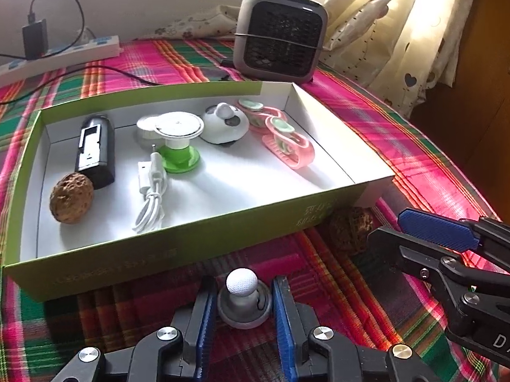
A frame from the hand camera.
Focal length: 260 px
Compute the depth of the wrinkled walnut located at (x=350, y=226) in camera coordinates. No need to be exact.
14 centimetres
In terms of depth, which comes first from the camera: the small grey knob located at (x=244, y=304) or the plaid cloth located at (x=405, y=128)?
the small grey knob
Please check if the small grey knob located at (x=244, y=304)'s width goes beyond 1 centimetre.
yes
Report the depth value at the green box located at (x=108, y=264). No need to be exact.
10 centimetres
